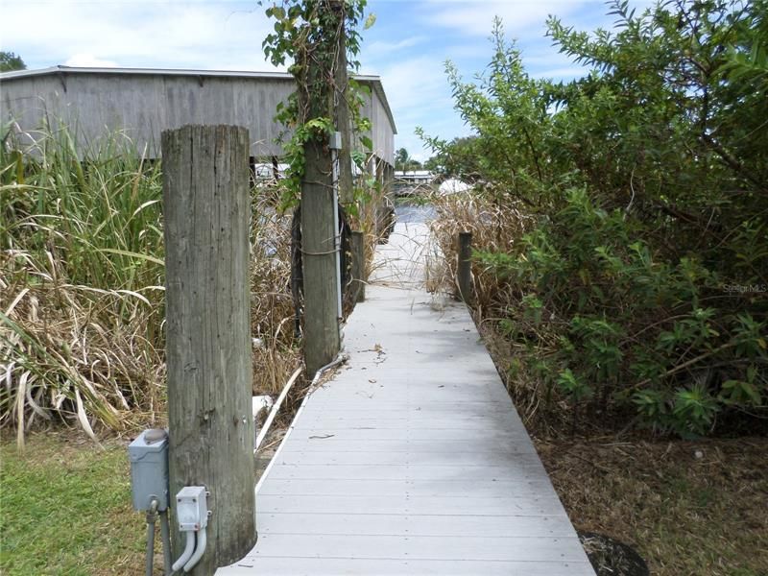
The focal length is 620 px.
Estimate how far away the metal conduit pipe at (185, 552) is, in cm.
211.3
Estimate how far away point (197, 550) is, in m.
2.109
